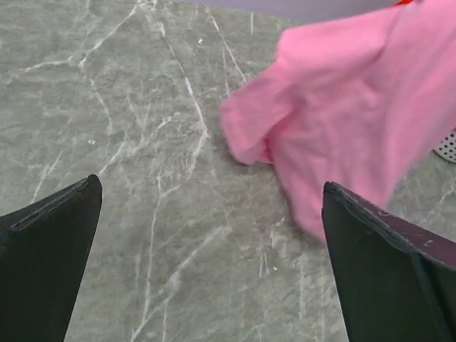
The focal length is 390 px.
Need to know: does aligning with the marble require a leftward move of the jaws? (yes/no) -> Yes
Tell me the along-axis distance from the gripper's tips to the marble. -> 26.1 centimetres
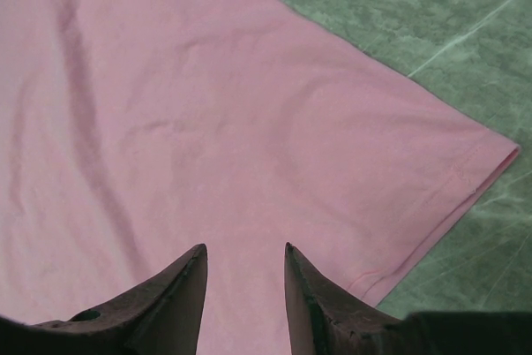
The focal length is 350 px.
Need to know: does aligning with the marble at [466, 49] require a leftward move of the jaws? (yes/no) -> No
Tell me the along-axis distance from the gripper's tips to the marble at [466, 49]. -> 13.3 centimetres
